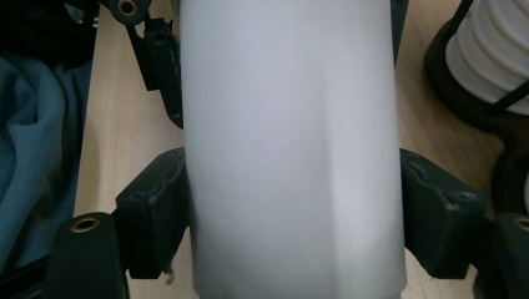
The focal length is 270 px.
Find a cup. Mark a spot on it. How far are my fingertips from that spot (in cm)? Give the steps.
Where the fingertips would meet: pixel (285, 165), depth: about 11.2 cm
Cup: pixel (290, 143), depth: about 6.5 cm
Forward = object depth - fingertip depth = 6.5 - 11.2 = -4.7 cm
Right of the fingertips: about -0.3 cm
Down from the fingertips: about -0.8 cm
Distance = sqrt(forward^2 + right^2 + down^2) = sqrt((-4.7)^2 + (-0.3)^2 + (-0.8)^2) = 4.8 cm
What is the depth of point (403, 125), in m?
0.186
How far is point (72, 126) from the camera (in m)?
0.210
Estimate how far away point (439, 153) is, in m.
0.176
